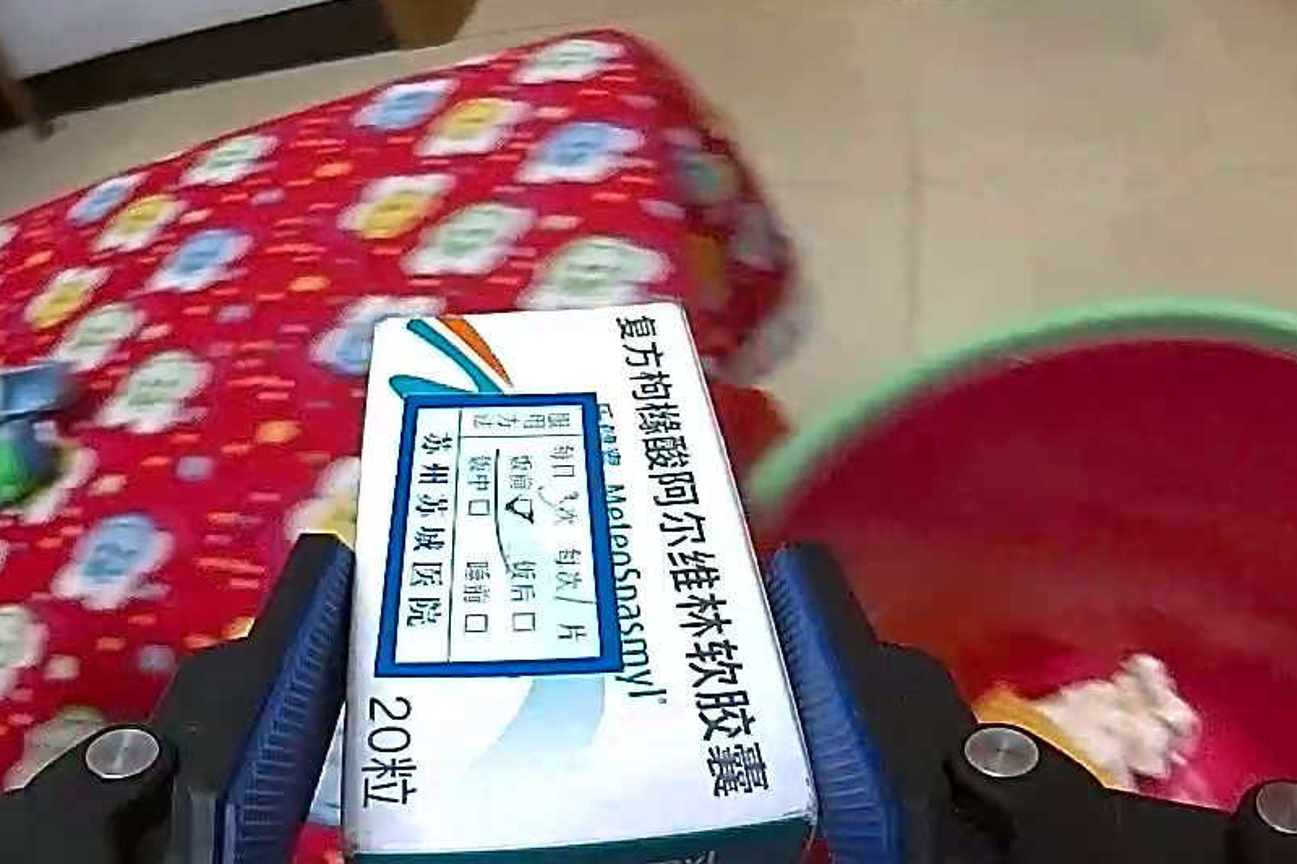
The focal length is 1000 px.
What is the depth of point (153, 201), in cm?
43.6
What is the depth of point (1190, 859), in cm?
6.4
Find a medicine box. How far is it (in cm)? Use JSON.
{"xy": [565, 587], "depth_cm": 11.2}
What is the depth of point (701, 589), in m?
0.112
